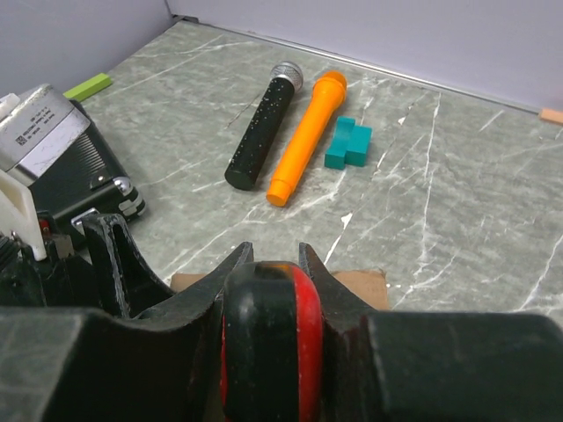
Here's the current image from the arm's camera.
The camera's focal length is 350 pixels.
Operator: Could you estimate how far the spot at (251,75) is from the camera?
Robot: About 58.6 centimeters.
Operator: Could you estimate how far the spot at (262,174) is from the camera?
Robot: About 45.5 centimeters.
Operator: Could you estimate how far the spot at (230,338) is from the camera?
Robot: About 7.4 centimeters.
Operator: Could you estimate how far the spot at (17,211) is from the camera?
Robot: About 14.3 centimeters.
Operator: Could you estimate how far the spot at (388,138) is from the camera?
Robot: About 48.4 centimeters.
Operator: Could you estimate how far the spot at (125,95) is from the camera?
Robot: About 56.9 centimeters.
